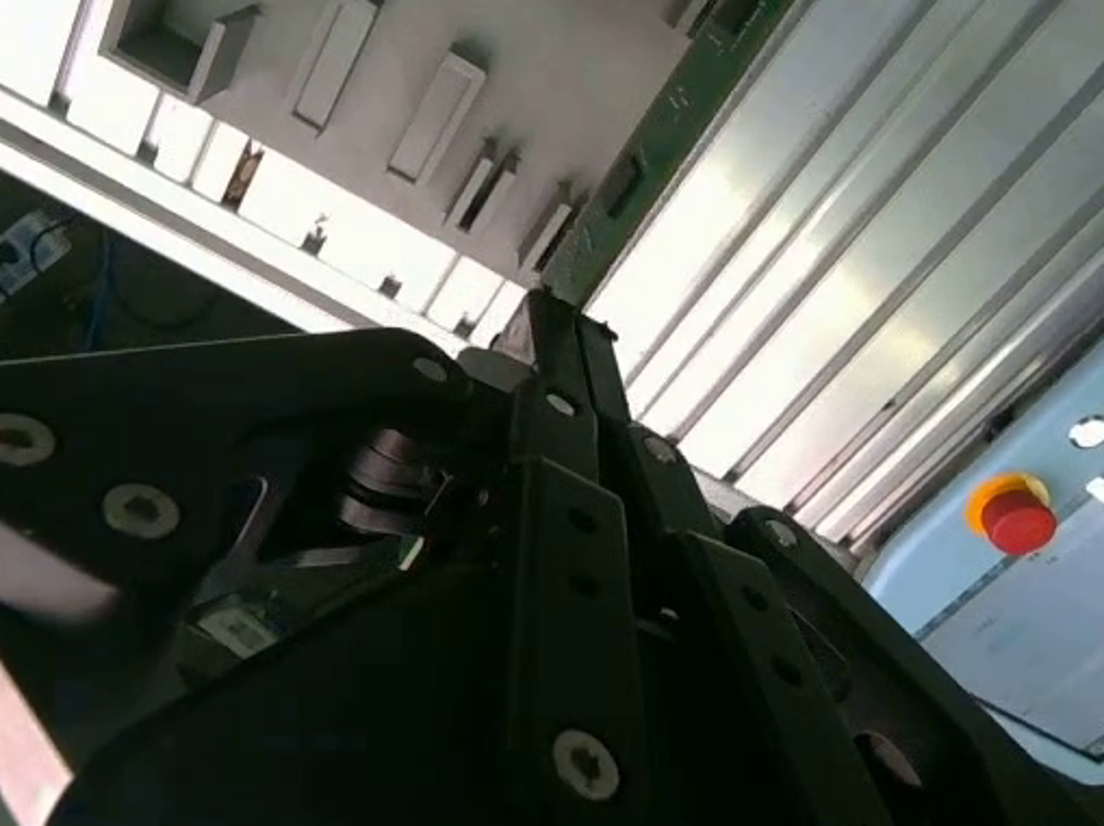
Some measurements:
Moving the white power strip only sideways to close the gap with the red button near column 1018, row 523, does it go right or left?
right
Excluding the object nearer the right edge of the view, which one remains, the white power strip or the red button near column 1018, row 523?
the white power strip
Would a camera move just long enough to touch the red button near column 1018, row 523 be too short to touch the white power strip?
yes
